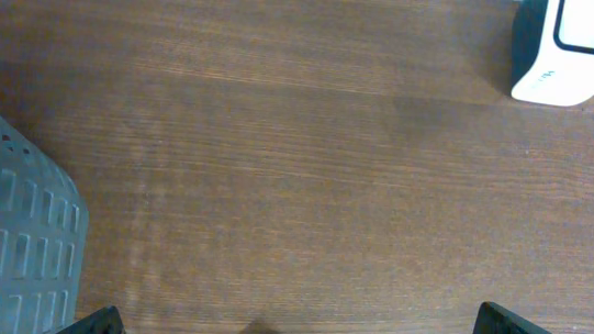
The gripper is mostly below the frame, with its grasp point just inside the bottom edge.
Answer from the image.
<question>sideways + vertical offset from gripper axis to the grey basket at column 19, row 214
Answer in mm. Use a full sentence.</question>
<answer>The sideways and vertical offset from the gripper's axis to the grey basket at column 19, row 214 is 172 mm to the left and 31 mm down.</answer>
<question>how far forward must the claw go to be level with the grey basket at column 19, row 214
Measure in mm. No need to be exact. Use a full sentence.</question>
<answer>For the fingertips to be even with the grey basket at column 19, row 214, the arm must advance 117 mm.</answer>
